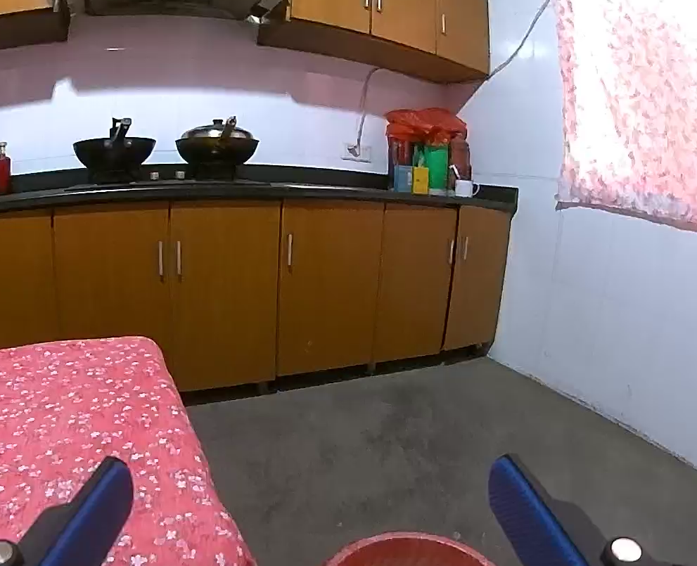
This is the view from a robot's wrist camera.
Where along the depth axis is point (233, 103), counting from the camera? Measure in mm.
1830 mm

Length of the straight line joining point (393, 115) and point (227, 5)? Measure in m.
1.017 m

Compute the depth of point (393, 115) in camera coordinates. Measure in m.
2.176 m

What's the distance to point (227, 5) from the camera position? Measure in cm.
158.1 cm

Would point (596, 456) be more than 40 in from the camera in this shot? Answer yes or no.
Yes

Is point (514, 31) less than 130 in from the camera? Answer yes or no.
Yes

